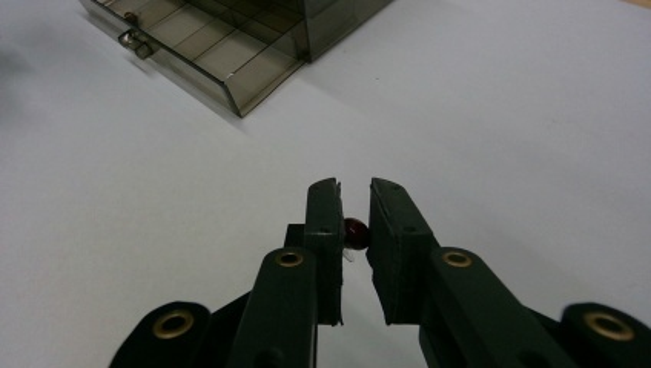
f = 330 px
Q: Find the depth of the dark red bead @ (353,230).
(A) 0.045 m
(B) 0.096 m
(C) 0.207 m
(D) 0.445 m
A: B
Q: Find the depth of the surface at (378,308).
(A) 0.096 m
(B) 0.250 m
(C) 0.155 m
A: C
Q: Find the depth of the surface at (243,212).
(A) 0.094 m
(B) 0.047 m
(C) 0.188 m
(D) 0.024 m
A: C
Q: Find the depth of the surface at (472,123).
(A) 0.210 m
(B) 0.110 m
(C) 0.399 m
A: A
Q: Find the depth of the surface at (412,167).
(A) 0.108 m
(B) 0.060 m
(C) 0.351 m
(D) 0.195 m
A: D
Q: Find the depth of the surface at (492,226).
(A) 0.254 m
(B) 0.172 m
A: B
